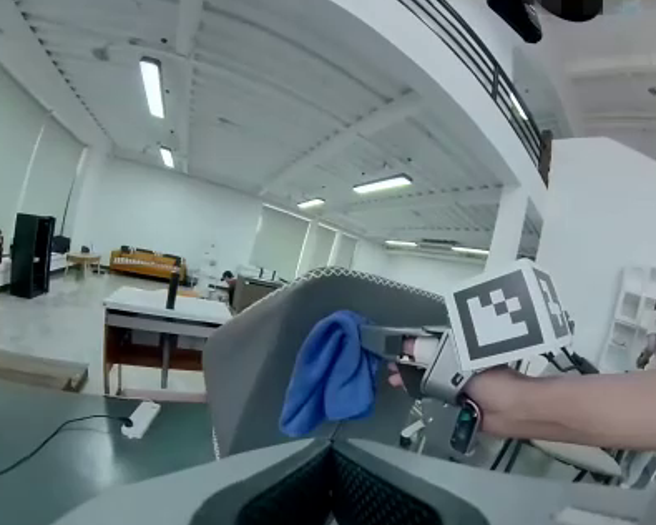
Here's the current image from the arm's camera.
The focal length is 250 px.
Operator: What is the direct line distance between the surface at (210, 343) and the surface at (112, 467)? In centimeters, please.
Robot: about 81.5 centimeters
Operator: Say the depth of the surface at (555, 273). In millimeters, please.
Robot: about 2636 millimeters
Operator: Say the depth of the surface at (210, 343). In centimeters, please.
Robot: about 33.8 centimeters
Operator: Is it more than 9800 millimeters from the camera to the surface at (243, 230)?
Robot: no
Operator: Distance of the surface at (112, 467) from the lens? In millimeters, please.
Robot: about 512 millimeters
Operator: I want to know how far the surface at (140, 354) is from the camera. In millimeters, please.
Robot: about 1161 millimeters
